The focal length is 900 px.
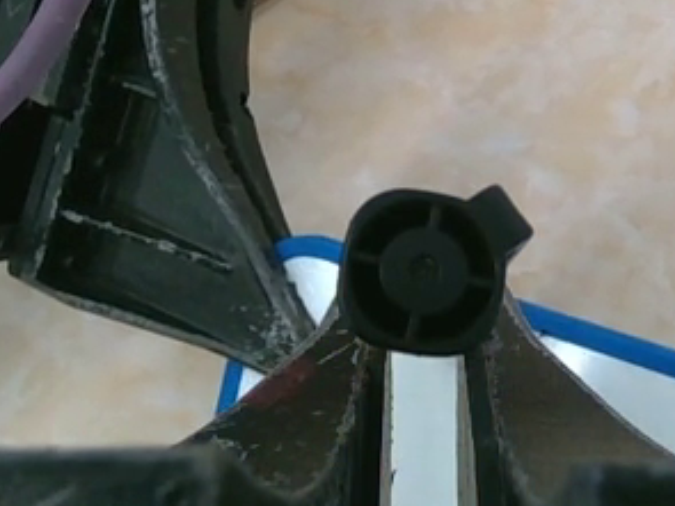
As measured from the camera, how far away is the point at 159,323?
259mm

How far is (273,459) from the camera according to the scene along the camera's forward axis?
79 millimetres

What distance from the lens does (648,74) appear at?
17.33 inches

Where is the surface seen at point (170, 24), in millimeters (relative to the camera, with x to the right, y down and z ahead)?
(-45, -62, 245)

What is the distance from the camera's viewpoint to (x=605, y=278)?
0.384 meters

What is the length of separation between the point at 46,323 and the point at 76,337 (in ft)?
0.064

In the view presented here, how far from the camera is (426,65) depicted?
0.484m

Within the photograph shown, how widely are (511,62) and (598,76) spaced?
0.048 metres

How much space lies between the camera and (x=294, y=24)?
0.531 meters

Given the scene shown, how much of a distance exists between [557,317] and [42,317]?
303 mm

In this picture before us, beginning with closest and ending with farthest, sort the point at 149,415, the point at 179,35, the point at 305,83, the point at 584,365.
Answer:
1. the point at 584,365
2. the point at 179,35
3. the point at 149,415
4. the point at 305,83

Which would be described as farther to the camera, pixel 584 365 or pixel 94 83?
pixel 94 83

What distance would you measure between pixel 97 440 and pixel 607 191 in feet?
0.828

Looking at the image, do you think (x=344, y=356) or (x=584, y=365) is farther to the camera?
(x=584, y=365)

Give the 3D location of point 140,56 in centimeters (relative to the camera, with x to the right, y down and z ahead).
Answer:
(-5.3, -5.4, 24.8)

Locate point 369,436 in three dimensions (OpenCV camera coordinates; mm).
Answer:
(3, 17, 89)

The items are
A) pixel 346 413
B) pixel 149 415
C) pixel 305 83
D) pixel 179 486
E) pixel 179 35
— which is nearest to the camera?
pixel 179 486

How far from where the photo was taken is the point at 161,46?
0.799ft

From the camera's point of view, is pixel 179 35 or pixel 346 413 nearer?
pixel 346 413

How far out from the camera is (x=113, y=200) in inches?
10.30

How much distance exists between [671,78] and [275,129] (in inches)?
8.25

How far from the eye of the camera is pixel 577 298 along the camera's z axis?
1.254 ft

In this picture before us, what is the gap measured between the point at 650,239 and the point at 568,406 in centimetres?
31.8
